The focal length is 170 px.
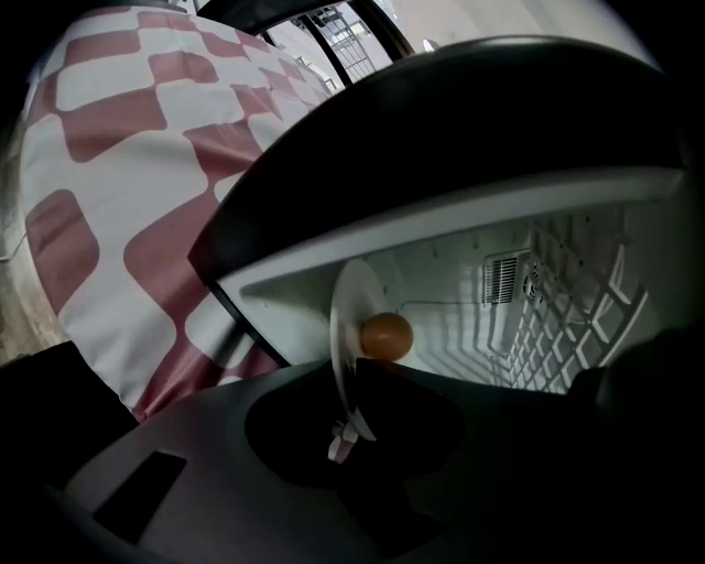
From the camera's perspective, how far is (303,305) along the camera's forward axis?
0.101 m

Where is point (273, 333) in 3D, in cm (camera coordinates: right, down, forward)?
(-4.4, 3.0, 8.7)

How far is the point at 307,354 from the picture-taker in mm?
117

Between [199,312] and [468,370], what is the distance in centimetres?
41.9

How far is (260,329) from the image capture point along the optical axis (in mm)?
84

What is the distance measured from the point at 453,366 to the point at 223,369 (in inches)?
15.18

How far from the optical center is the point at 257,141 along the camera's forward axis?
0.139 meters

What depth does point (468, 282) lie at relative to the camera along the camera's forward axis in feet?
0.757

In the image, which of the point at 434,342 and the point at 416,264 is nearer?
the point at 416,264

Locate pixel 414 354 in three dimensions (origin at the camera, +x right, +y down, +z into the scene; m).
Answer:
(0.142, 0.166, 0.344)

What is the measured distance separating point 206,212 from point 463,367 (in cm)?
45.4

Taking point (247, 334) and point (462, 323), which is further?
point (462, 323)

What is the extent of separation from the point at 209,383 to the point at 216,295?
6.4 centimetres

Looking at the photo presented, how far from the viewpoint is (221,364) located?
0.093m

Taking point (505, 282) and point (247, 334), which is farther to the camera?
point (505, 282)

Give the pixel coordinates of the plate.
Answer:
[343, 320]

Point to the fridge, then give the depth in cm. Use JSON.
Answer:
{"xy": [441, 274], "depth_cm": 24.1}

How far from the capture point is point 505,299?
0.220 metres

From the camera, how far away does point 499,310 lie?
23.4 cm
